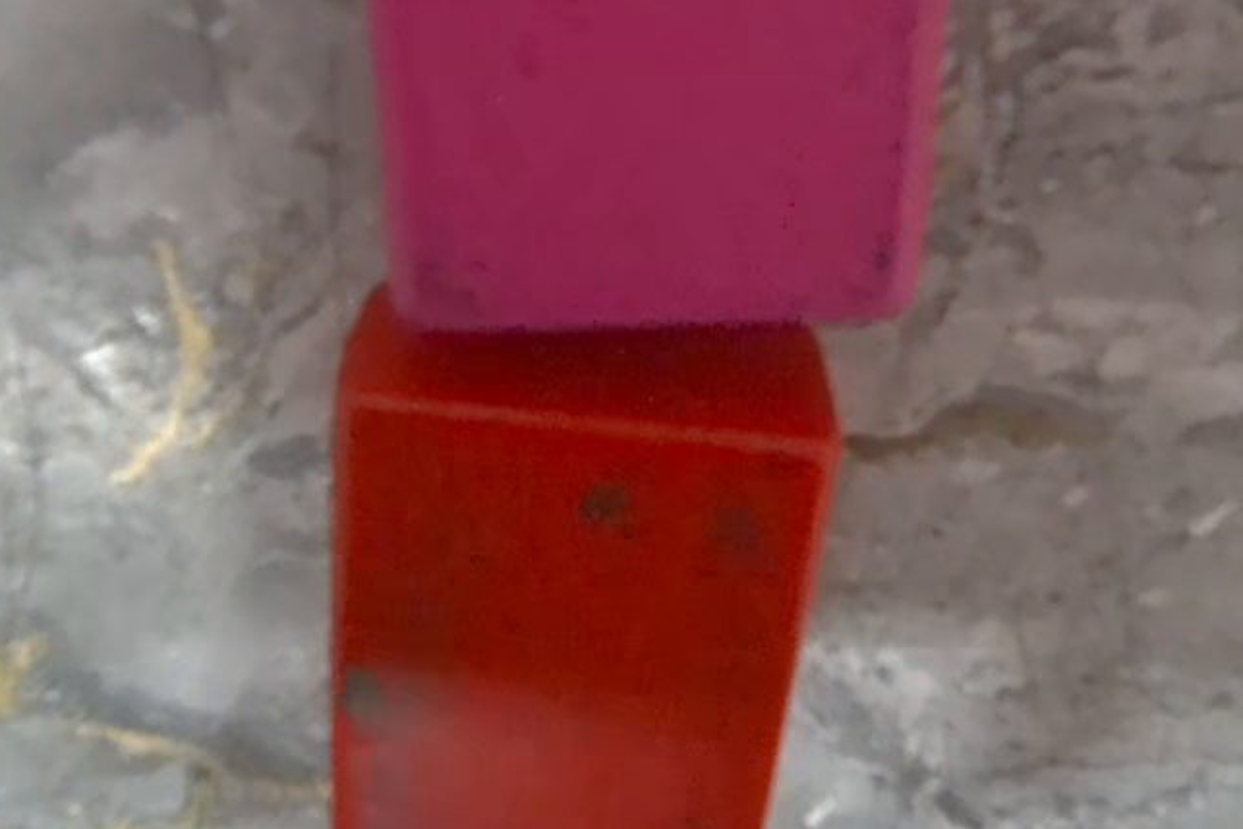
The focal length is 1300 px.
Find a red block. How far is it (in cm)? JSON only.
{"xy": [584, 487], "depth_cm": 7.1}
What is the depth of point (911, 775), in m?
0.104
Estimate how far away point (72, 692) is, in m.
0.099
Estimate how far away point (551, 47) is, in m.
0.063
